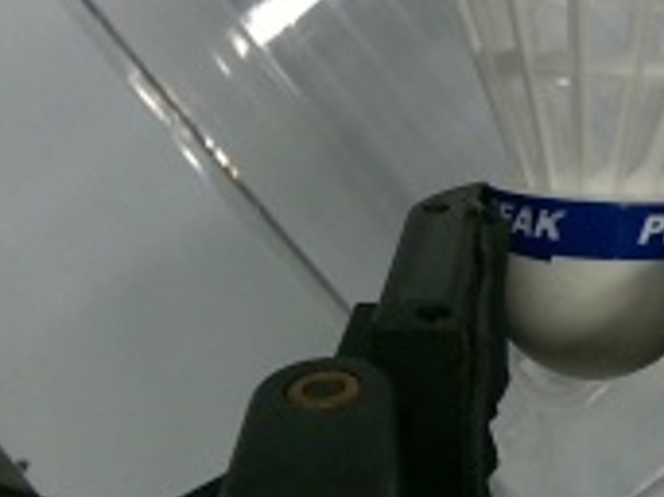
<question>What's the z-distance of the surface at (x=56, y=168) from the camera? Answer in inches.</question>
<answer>Approximately 8.1 in</answer>
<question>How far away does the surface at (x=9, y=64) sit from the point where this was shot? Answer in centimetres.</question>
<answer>Approximately 20.6 cm</answer>
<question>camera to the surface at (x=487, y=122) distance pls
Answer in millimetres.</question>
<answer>Approximately 181 mm</answer>
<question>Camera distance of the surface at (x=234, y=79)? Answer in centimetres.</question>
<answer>Approximately 19.4 cm</answer>
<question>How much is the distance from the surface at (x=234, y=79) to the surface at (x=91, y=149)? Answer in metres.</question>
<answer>Approximately 0.036 m</answer>
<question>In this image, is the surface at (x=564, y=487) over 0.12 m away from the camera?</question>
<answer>Yes</answer>
